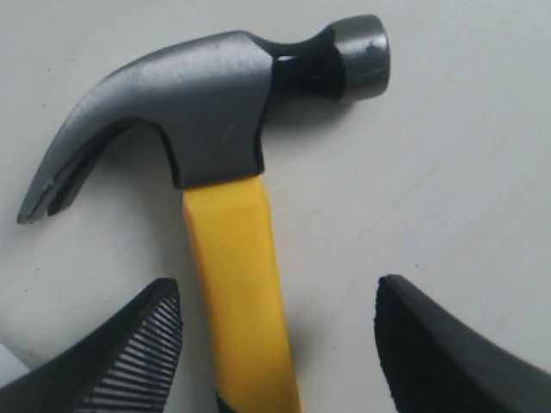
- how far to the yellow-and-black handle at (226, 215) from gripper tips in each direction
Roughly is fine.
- 15 mm left, 25 mm up and 8 mm forward.
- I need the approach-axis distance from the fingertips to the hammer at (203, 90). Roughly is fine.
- Something like 11 mm.
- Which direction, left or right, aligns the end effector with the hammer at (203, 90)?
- Left!
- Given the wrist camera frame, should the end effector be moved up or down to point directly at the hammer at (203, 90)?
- Up from the camera's view.
